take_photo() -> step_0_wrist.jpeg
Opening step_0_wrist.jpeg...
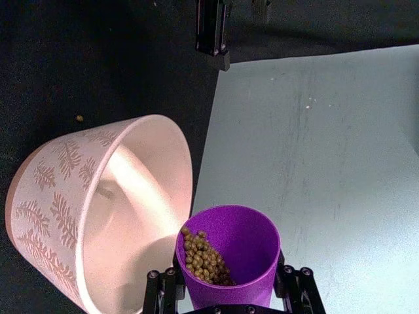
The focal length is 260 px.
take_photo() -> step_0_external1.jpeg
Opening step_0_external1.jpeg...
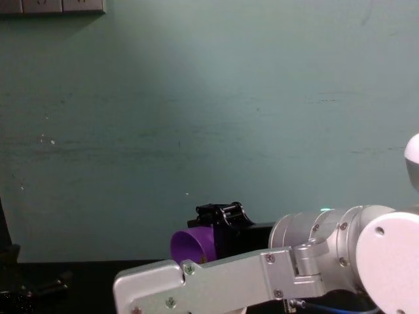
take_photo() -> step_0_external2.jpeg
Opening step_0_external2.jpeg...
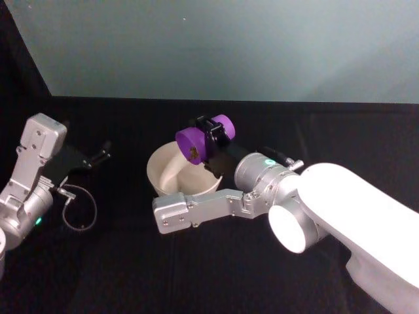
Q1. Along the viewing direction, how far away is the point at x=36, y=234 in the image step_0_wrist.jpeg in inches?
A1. 5.2 inches

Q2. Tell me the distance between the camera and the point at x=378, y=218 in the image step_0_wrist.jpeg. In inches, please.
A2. 25.0 inches

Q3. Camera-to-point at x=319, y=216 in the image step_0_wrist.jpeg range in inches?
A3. 26.5 inches

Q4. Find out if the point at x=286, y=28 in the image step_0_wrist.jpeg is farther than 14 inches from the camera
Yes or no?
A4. yes

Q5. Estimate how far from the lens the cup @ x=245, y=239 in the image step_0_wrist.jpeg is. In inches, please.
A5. 6.3 inches

